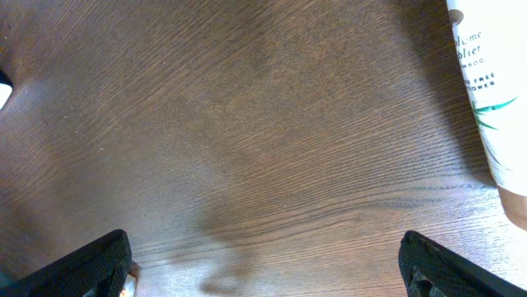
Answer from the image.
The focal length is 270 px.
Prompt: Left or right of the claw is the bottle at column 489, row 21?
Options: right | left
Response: right

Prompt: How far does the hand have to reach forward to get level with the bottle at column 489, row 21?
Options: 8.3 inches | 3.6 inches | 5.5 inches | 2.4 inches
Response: 2.4 inches

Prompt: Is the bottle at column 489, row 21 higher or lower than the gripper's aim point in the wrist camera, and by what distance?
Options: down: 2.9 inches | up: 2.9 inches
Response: up: 2.9 inches

